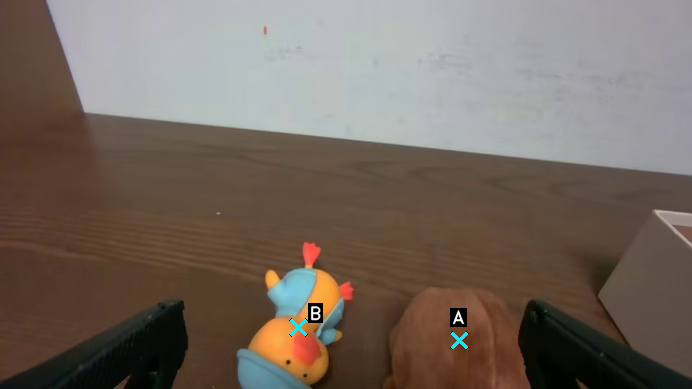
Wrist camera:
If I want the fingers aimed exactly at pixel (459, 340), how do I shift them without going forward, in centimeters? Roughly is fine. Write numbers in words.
six centimetres right / eight centimetres down
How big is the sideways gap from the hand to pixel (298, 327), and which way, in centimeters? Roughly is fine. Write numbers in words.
three centimetres left
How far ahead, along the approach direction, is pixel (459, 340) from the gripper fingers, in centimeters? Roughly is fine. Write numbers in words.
six centimetres
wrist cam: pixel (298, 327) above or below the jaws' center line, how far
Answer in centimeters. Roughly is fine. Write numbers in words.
eleven centimetres down
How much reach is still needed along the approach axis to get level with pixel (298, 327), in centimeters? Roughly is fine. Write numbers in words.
ten centimetres
